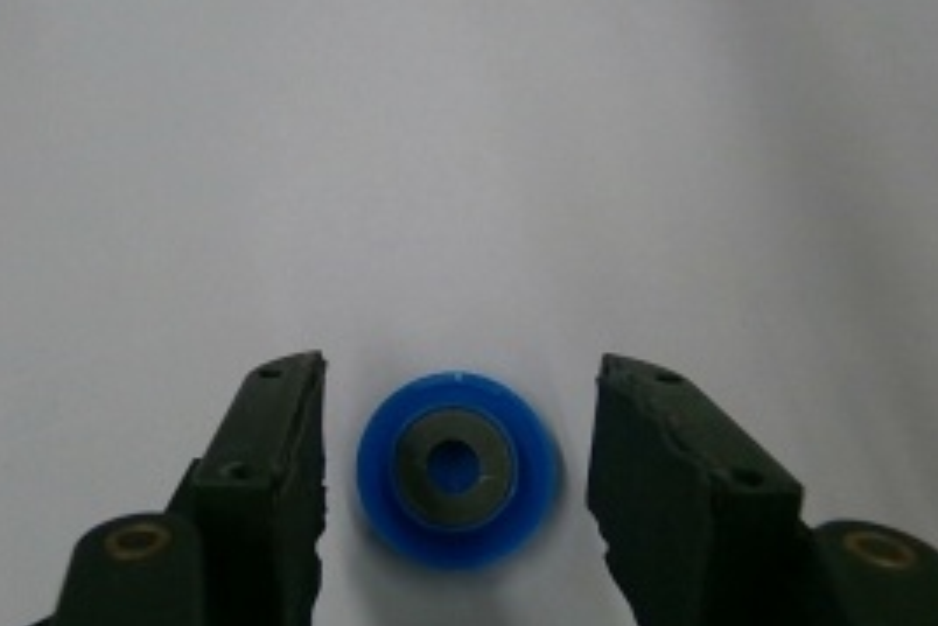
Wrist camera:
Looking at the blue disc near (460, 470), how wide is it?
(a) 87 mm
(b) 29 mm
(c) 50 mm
b

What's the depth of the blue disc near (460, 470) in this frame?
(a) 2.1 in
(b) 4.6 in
b

